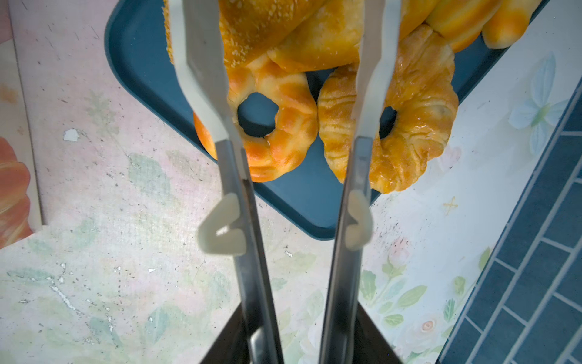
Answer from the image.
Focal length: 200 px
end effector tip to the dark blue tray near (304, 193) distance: 0.143 meters
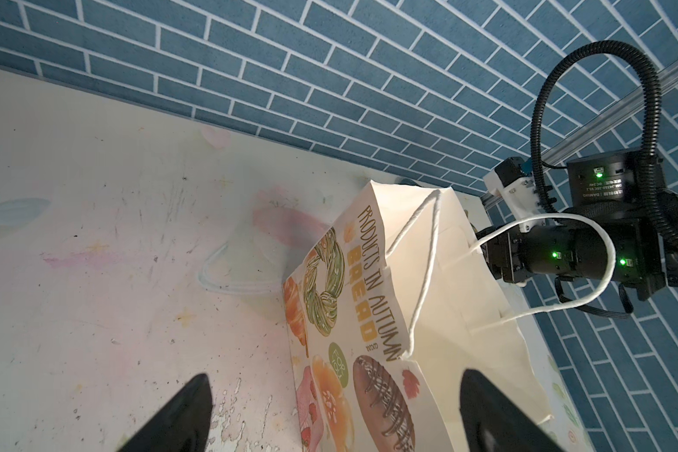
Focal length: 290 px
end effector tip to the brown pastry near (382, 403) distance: 0.156 meters
